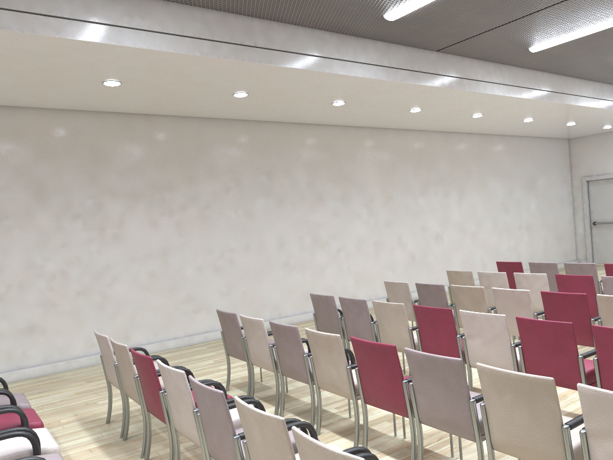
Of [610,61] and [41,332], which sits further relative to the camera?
[610,61]

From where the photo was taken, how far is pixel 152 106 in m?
7.37

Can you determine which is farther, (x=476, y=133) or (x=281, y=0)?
(x=476, y=133)

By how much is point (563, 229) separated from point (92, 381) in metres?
12.6

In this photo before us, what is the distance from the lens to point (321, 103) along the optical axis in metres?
7.97

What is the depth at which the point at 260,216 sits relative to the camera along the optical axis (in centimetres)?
893

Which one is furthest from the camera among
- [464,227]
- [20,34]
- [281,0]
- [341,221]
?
[464,227]

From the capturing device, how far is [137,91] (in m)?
6.55

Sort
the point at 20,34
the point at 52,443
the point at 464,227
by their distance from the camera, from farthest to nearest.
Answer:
1. the point at 464,227
2. the point at 20,34
3. the point at 52,443

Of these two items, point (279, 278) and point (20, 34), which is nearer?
point (20, 34)

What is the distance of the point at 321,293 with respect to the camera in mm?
9623

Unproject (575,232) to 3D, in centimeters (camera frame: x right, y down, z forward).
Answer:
(749, 6, 1477)

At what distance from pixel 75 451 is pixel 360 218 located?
686 centimetres

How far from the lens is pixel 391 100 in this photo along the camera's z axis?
26.6ft

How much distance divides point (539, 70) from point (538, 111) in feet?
3.83

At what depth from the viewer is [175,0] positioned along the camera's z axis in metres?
5.22

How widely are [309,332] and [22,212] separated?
469 cm

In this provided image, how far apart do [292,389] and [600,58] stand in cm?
721

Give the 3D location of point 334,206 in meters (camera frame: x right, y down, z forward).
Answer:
(0.53, -0.44, 9.87)

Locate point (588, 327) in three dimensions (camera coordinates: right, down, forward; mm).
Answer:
(2623, 900, 4934)

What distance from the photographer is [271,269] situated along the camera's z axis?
9.03 m

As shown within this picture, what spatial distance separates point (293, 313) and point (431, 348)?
4.57 m

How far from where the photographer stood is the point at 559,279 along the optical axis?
20.9 feet
